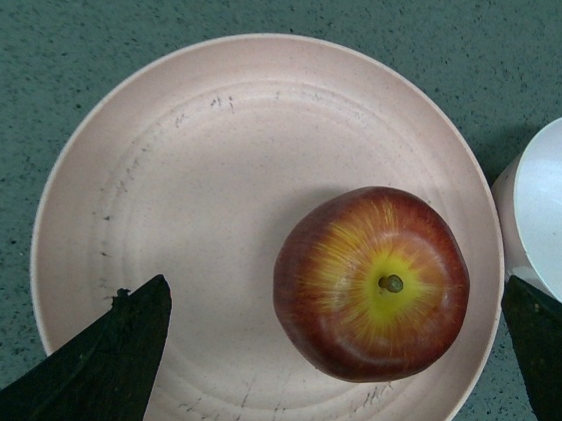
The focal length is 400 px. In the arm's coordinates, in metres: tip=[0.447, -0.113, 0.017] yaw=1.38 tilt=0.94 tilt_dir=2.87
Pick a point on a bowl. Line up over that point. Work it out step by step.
Bowl: pixel (553, 196)
Going straight down, the gripper lands at: (306, 318)
Gap right in the image ≈ 0.169 m
Gap up in the image ≈ 0.093 m
Image right, in the arm's axes = (cos(yaw), sin(yaw)) = (cos(1.38), sin(1.38)) = (0.190, 0.982)
Image up, in the arm's axes = (-sin(yaw), cos(yaw)) = (-0.982, 0.190)
Move = gap right * image right + gap up * image up = 0.169 * (0.190, 0.982) + 0.093 * (-0.982, 0.190) = (-0.059, 0.184) m
Target = tip + move = (0.447, -0.113) + (-0.059, 0.184) = (0.388, 0.071) m
Length of the move = sqrt((-0.059)^2 + 0.184^2) = 0.193 m
Already lined up (within 0.02 m)? 0.193 >= 0.02, so no
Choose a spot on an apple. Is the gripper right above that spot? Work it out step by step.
Apple: pixel (371, 281)
Going straight down, the gripper lands at: (306, 318)
Gap right in the image ≈ 0.023 m
Gap up in the image ≈ 0.014 m
Image right, in the arm's axes = (cos(yaw), sin(yaw)) = (cos(1.38), sin(1.38)) = (0.190, 0.982)
Image up, in the arm's axes = (-sin(yaw), cos(yaw)) = (-0.982, 0.190)
Move = gap right * image right + gap up * image up = 0.023 * (0.190, 0.982) + 0.014 * (-0.982, 0.190) = (-0.009, 0.025) m
Target = tip + move = (0.447, -0.113) + (-0.009, 0.025) = (0.438, -0.088) m
Length of the move = sqrt((-0.009)^2 + 0.025^2) = 0.027 m
Lined up (within 0.02 m)? 0.027 >= 0.02, so no
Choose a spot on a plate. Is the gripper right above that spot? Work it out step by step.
Plate: pixel (186, 179)
Going straight down, the gripper lands at: (306, 318)
Gap right in the image ≈ -0.058 m
Gap up in the image ≈ 0.080 m
Image right, in the arm's axes = (cos(yaw), sin(yaw)) = (cos(1.38), sin(1.38)) = (0.190, 0.982)
Image up, in the arm's axes = (-sin(yaw), cos(yaw)) = (-0.982, 0.190)
Move = gap right * image right + gap up * image up = -0.058 * (0.190, 0.982) + 0.080 * (-0.982, 0.190) = (-0.090, -0.042) m
Target = tip + move = (0.447, -0.113) + (-0.090, -0.042) = (0.357, -0.155) m
Length of the move = sqrt((-0.090)^2 + (-0.042)^2) = 0.099 m
Lined up (within 0.02 m)? 0.099 >= 0.02, so no
